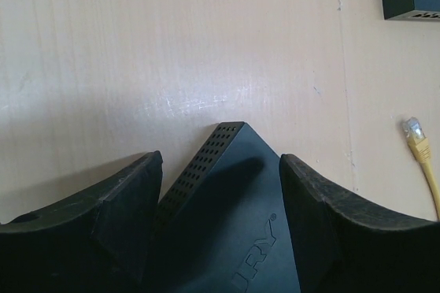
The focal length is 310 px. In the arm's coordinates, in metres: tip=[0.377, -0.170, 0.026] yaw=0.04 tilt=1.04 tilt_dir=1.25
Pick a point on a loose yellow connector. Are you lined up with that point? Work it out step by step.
Loose yellow connector: pixel (412, 133)
Going straight down, the gripper lands at: (221, 158)
Gap right in the image ≈ 0.199 m
Gap up in the image ≈ 0.014 m
Image right, in the arm's axes = (cos(yaw), sin(yaw)) = (cos(0.04), sin(0.04)) = (0.999, 0.040)
Image up, in the arm's axes = (-sin(yaw), cos(yaw)) = (-0.040, 0.999)
Move = gap right * image right + gap up * image up = 0.199 * (0.999, 0.040) + 0.014 * (-0.040, 0.999) = (0.198, 0.022) m
Target = tip + move = (0.377, -0.170) + (0.198, 0.022) = (0.575, -0.148) m
Distance to move = sqrt(0.198^2 + 0.022^2) = 0.199 m
Lined up (within 0.02 m)? 0.199 >= 0.02, so no
